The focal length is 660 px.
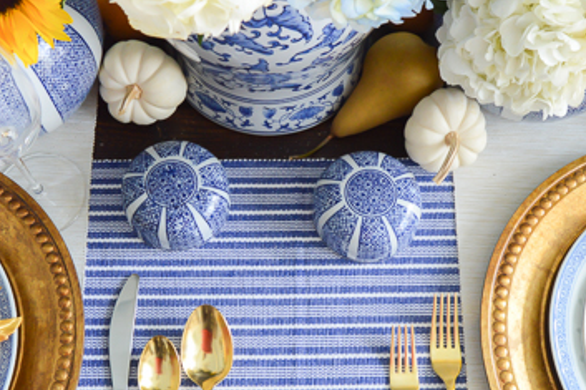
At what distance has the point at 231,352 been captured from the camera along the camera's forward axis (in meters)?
0.67

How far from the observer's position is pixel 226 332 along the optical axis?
680 mm

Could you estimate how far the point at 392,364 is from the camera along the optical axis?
2.19ft

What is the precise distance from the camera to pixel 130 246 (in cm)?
72

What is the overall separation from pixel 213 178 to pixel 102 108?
0.20m

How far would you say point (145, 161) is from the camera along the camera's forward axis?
2.25 feet

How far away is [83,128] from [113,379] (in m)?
0.30

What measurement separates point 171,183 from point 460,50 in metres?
0.31

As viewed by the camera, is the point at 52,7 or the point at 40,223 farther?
the point at 40,223

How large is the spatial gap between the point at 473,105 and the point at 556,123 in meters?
0.13

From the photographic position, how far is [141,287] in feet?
2.32

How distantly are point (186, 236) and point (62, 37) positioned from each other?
0.75 ft

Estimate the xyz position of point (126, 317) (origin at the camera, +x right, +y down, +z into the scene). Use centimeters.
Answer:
(-17, 13, 68)

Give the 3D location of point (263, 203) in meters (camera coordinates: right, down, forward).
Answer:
(-0.03, 0.01, 0.75)

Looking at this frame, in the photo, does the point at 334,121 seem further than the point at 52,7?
Yes

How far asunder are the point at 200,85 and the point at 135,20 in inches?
12.6

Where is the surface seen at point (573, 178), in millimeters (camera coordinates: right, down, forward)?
(307, -18, 733)

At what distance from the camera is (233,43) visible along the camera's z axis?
1.89 ft

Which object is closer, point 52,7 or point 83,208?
point 52,7

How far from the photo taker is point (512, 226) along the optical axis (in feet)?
2.33

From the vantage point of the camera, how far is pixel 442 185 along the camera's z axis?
759 millimetres
